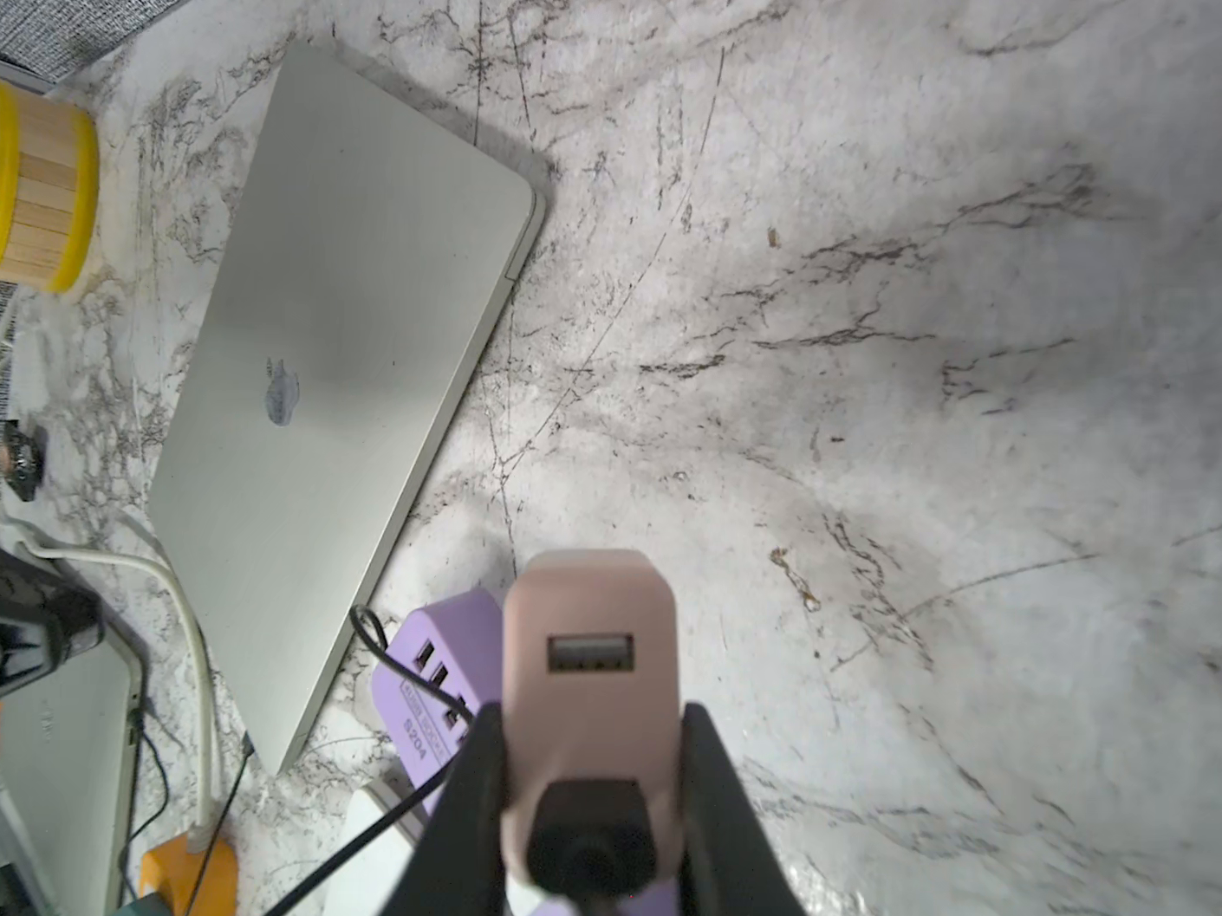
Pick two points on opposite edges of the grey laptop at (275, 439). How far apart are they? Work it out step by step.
Real size ≈ 29.4 cm
Edges: (196, 613), (423, 118)
Size in the image = √((423 - 196)² + (613 - 118)²) = 545 px
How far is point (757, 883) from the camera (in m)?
0.06
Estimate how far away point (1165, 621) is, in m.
0.13
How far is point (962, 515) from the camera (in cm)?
14.8
